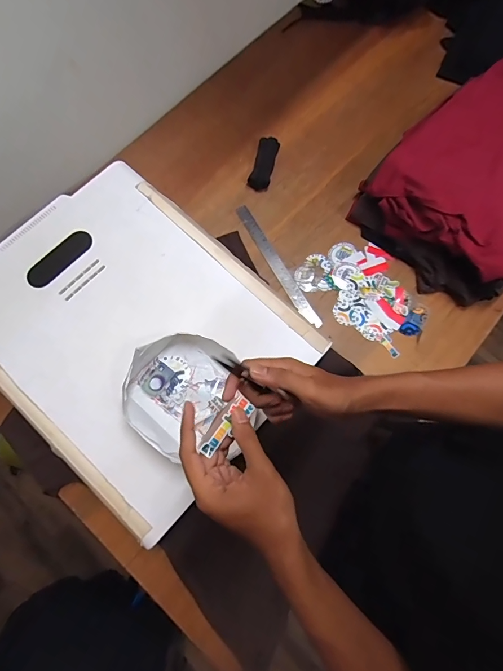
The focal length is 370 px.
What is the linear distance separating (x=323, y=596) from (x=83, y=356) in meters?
0.45

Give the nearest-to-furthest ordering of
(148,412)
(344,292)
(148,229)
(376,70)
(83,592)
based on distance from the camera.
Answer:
(148,412) → (148,229) → (344,292) → (376,70) → (83,592)

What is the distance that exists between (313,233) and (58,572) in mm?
1468

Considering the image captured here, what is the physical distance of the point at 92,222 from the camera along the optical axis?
616mm

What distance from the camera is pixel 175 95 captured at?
1.46 m

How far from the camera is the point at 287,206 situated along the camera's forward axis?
82.5 cm

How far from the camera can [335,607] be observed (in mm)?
327

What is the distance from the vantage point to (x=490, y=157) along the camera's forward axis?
835mm

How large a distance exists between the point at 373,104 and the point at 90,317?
879 mm

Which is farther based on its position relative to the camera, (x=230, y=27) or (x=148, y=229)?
(x=230, y=27)

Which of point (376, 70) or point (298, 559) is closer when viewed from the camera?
point (298, 559)

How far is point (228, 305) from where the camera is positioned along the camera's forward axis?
22.95 inches

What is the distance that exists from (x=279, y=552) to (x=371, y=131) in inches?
39.20

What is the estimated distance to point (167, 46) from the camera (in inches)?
51.68

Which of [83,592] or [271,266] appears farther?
[83,592]

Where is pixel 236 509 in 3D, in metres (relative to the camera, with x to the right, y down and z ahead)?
(-0.013, 0.156, 0.329)

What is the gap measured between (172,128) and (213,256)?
0.47m

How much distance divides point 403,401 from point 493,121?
2.556 feet

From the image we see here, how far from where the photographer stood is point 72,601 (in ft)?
3.47

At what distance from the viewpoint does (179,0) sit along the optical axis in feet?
3.86

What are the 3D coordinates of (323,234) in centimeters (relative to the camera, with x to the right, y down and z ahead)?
(16.1, -22.5, 81.4)

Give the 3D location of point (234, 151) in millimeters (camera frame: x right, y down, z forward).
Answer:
(-41, -453, 904)

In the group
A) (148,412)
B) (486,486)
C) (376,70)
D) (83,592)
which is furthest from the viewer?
(83,592)
